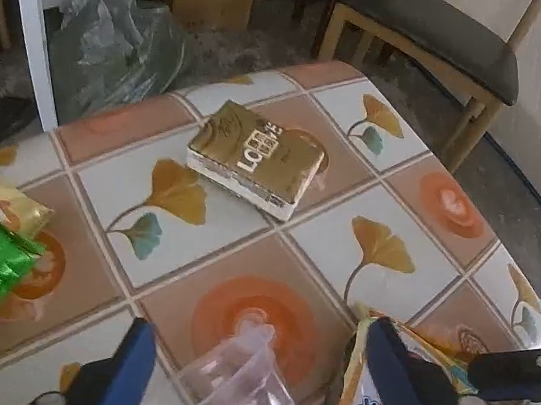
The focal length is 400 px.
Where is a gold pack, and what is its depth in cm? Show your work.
Position in the image: (256, 160)
Edges: (203, 125), (309, 186)
Apparent size = √((309 - 203)² + (186 - 125)²) = 122 px
Actual size ≈ 7.5 cm
Depth = focal length · actual size / apparent size = 400 · 7.5 / 122 = 24.6 cm
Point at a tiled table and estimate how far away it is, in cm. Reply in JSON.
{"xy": [243, 209], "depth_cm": 24.5}
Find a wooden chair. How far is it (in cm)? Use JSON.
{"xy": [443, 22], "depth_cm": 69.6}
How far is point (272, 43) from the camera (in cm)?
121.5
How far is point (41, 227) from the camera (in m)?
0.202
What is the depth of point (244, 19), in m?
1.210
